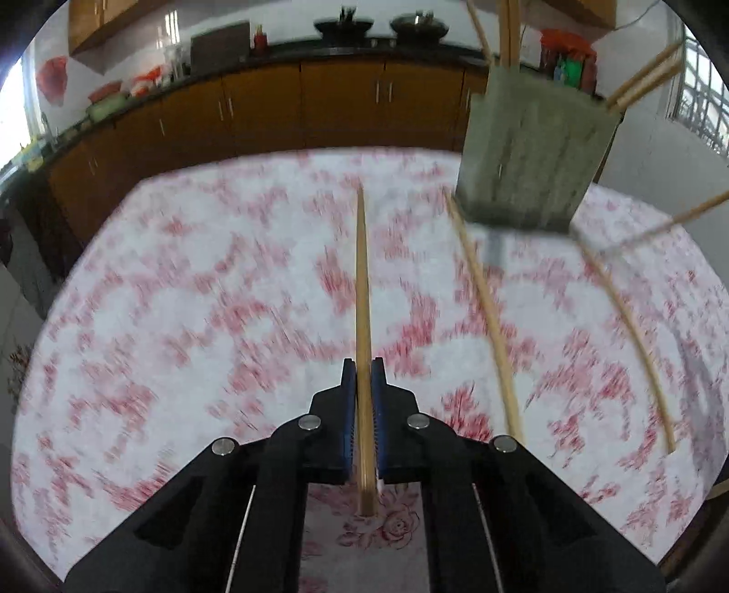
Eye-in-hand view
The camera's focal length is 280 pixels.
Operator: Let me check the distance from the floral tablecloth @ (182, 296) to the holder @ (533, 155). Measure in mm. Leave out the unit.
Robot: 291
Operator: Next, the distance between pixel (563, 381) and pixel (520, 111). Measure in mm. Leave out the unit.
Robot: 186
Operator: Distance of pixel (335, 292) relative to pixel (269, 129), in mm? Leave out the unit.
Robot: 1328
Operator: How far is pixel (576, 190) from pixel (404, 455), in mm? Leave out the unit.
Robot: 273
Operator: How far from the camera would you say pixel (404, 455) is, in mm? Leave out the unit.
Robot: 66
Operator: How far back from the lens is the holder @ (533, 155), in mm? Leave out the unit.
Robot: 175
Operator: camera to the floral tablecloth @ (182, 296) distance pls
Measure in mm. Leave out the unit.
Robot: 174
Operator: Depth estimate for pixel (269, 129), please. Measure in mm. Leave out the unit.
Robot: 1139
